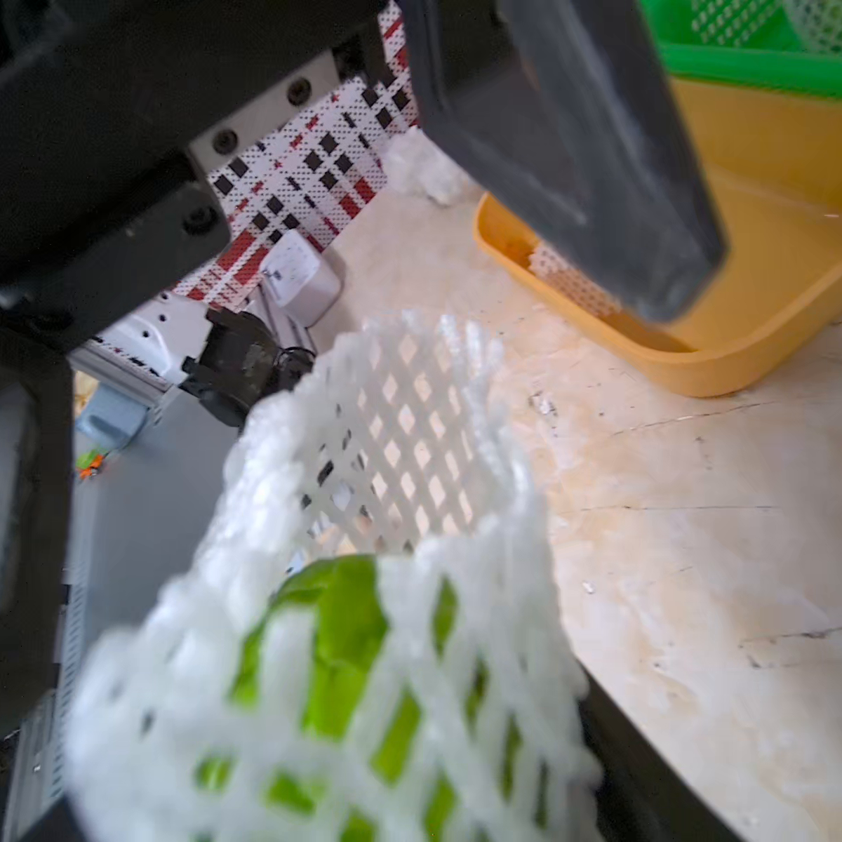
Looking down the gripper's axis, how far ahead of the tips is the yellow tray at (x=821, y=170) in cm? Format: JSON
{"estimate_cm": 25.2}

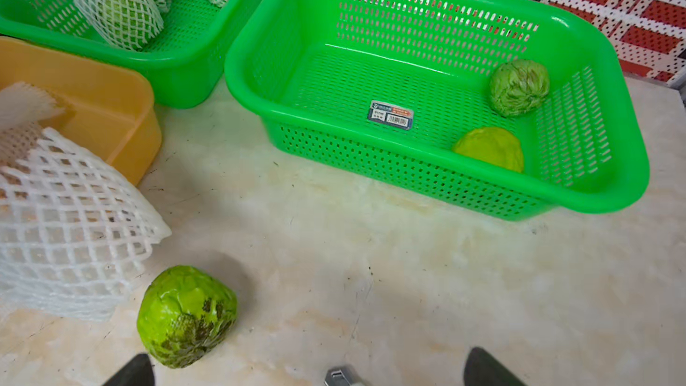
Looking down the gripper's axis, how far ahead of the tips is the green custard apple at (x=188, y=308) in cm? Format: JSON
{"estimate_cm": 10.1}

